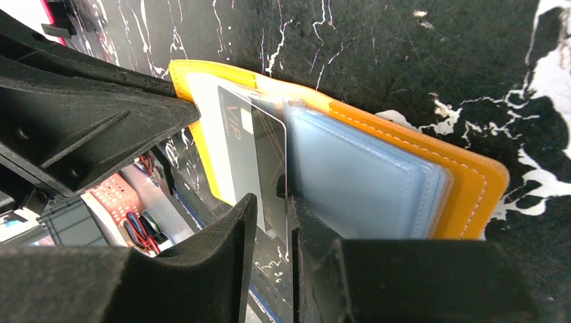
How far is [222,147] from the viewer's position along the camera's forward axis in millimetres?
168

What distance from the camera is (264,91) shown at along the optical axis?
0.422ft

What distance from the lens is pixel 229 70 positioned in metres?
0.137

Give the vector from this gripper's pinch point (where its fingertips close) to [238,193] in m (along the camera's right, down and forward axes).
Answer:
(-0.021, 0.000, 0.031)

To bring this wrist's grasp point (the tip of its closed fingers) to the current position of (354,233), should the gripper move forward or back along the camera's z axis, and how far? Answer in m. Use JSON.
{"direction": "back", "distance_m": 0.034}

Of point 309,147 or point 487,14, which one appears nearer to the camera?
point 487,14

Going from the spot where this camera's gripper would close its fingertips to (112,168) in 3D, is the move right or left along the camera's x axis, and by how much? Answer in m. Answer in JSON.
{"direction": "left", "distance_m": 0.089}

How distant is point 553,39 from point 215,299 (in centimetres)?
9.3

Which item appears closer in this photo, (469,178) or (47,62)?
(469,178)

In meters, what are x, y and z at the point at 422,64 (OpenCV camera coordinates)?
(0.037, -0.028, 0.080)

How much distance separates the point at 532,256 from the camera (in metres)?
0.081

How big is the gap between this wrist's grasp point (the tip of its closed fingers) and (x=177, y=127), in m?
0.068

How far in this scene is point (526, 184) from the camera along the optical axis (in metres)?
0.074

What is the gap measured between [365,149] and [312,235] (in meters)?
0.032

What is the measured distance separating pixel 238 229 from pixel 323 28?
7.5 centimetres

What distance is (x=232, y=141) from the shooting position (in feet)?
0.513

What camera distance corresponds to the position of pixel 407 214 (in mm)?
91

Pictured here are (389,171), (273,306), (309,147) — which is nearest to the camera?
(389,171)

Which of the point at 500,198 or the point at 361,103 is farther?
the point at 361,103

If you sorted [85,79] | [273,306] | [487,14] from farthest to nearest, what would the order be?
1. [273,306]
2. [85,79]
3. [487,14]

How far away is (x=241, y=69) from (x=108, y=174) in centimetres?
9.7

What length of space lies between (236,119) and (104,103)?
2.61 inches

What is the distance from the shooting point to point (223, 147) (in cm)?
16.7

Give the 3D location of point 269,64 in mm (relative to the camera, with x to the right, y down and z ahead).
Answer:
(-7, -44, 127)

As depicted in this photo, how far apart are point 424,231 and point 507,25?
0.058m

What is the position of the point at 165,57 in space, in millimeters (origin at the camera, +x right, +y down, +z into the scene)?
(-87, -77, 209)

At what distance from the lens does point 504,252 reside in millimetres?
33
